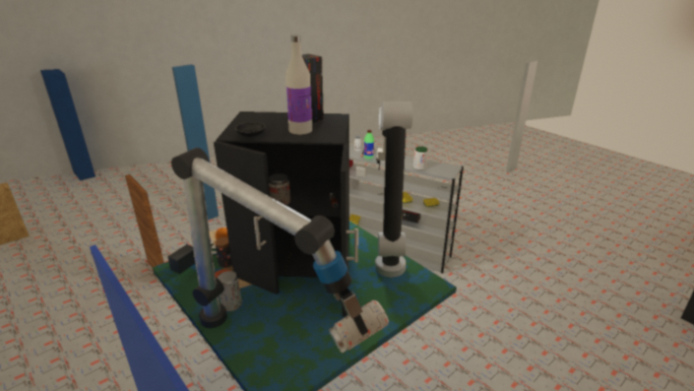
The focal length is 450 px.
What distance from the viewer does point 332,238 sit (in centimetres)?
186.1

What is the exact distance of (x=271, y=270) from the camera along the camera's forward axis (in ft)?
5.00

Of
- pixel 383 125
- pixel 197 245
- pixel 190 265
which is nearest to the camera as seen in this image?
pixel 197 245

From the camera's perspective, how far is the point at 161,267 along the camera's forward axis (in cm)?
171.1

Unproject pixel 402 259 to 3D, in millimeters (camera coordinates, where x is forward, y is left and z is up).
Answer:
(1685, -210, -243)

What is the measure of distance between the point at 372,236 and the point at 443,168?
1.09m

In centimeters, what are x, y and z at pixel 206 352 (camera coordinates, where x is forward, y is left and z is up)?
(243.5, 75.6, -84.2)

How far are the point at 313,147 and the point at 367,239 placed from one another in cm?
45.4

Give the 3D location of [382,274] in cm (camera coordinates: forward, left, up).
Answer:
(165.0, -13.2, -29.2)

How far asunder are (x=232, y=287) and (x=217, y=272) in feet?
0.73

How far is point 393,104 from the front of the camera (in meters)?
1.43

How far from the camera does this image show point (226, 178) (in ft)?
3.67

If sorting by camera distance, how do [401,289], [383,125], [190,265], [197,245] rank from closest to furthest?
[197,245] → [383,125] → [401,289] → [190,265]

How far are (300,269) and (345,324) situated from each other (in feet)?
1.99

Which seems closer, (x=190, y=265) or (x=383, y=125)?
(x=383, y=125)

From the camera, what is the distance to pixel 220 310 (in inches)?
57.25

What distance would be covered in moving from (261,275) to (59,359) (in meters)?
1.58

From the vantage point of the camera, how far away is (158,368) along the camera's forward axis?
45.93 inches

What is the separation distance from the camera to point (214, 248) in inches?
71.41

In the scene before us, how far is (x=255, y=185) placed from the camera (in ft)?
4.54

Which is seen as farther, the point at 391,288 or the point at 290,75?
the point at 391,288

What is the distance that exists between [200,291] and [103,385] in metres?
1.34

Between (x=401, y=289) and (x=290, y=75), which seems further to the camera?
(x=401, y=289)
